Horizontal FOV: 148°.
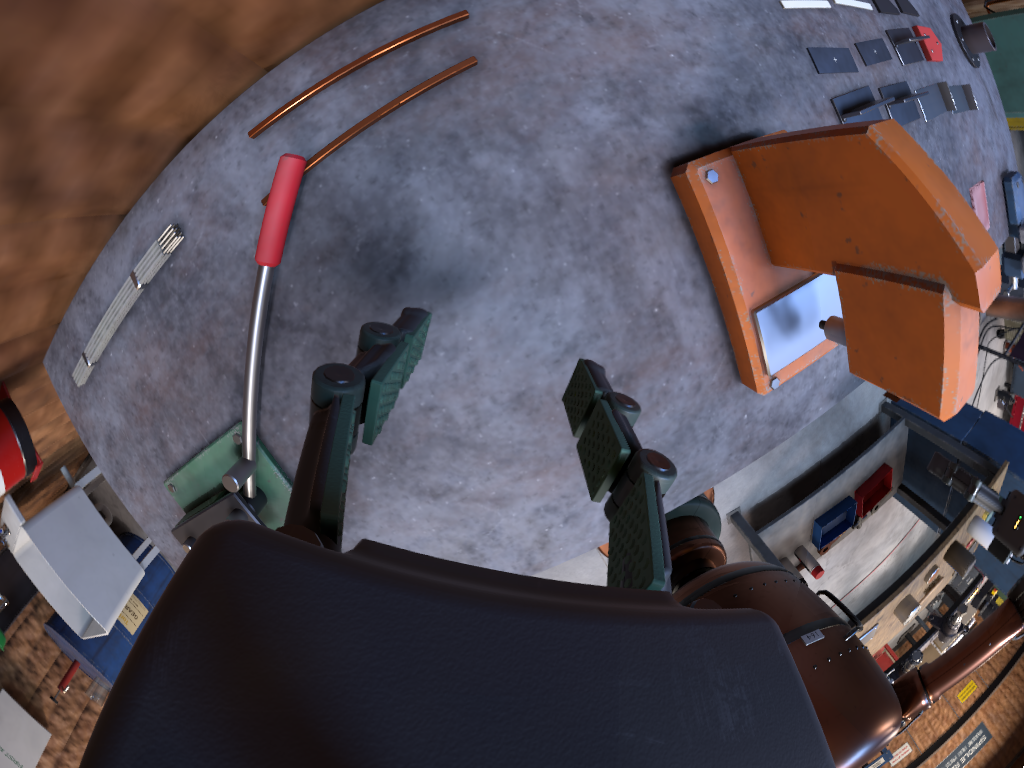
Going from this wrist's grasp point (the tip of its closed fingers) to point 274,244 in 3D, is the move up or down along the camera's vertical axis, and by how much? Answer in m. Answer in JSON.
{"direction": "up", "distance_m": 0.127}

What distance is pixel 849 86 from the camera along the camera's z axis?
0.30 metres

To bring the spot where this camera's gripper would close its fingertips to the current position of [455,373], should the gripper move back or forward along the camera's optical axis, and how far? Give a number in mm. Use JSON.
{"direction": "forward", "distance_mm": 239}

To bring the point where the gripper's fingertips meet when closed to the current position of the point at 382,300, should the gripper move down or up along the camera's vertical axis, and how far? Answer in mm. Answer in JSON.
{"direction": "up", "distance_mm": 80}

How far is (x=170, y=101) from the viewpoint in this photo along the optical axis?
0.24 meters

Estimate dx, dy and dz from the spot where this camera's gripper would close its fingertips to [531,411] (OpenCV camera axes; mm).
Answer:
(27, 34, 259)

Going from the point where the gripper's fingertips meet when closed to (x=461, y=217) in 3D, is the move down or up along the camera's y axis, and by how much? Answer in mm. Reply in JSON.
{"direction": "up", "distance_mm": 156}

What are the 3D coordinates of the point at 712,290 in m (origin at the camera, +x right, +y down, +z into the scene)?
(0.223, -0.104, 0.396)

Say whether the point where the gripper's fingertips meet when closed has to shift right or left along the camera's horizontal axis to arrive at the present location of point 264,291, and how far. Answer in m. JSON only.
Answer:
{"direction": "left", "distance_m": 0.236}

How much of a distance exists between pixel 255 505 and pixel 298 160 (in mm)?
392

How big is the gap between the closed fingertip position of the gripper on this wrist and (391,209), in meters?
0.27

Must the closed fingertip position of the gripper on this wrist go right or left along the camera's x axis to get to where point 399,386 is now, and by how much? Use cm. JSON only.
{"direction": "left", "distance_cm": 3.6}

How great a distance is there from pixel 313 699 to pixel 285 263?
426 millimetres

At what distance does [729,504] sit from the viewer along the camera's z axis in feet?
5.33

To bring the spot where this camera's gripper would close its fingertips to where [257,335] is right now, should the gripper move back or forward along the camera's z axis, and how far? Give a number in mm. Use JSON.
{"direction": "forward", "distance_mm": 171}

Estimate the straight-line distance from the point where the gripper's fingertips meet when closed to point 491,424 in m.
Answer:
0.27

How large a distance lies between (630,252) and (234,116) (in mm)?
465

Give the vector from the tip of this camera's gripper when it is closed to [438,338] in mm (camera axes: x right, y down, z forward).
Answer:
(-69, -42, 226)

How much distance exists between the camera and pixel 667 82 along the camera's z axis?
12.40 inches

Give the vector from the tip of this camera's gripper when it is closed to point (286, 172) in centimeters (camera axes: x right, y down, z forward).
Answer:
(-20.1, -19.0, 11.6)
